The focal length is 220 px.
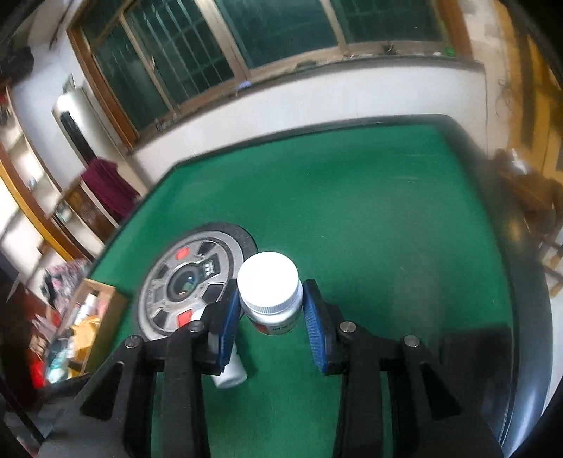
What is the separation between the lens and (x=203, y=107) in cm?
120.5

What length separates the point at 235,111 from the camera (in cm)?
117.1

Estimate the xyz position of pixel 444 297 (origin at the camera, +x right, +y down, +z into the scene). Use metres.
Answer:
(0.162, 0.062, 0.146)

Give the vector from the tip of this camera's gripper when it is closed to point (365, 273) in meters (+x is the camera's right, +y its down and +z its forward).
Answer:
(0.094, 0.007, 0.072)

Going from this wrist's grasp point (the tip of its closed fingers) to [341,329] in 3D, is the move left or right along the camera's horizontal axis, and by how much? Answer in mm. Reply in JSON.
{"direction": "right", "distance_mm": 25}

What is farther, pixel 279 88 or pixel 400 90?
pixel 279 88

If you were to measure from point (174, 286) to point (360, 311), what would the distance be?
248 millimetres

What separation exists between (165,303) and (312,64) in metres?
1.190

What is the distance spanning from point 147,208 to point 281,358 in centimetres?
55.9

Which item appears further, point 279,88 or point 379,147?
point 279,88

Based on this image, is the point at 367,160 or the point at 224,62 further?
the point at 224,62

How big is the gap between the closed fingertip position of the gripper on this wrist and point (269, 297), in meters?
0.043

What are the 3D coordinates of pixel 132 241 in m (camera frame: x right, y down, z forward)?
(-0.337, 0.027, 0.458)

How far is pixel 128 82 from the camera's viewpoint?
4.072 ft

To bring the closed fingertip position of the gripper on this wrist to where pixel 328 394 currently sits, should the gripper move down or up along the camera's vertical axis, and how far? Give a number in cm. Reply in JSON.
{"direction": "down", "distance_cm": 9.6}

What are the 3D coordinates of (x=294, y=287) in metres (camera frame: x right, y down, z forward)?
(0.010, 0.024, 0.089)

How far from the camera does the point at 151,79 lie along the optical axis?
3.924 feet

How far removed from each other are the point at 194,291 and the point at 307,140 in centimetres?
38.6

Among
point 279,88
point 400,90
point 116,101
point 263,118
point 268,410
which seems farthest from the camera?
point 116,101

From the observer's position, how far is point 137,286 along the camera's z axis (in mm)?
326

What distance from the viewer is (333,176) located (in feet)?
1.082

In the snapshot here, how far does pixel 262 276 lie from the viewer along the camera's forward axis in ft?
0.310

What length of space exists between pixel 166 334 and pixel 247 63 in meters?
1.390

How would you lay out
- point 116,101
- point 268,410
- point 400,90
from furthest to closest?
point 116,101
point 400,90
point 268,410

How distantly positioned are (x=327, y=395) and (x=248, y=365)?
8.0 cm

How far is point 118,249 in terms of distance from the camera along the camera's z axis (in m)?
0.467

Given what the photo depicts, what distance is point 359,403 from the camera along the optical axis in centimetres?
3.8
